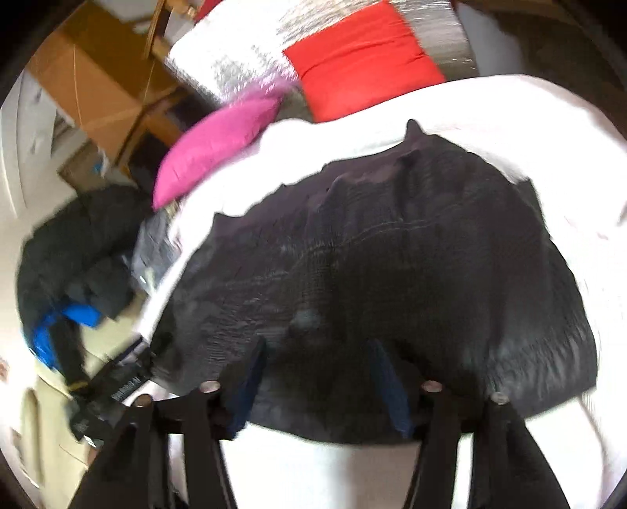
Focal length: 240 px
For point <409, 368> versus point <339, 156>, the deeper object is point <339, 156>.
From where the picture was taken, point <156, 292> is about 57.2 cm away.
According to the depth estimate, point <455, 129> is 24.8 cm from the camera.
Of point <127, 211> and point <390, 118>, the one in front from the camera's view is point <390, 118>.
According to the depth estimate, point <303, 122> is 52.9 cm from the camera.
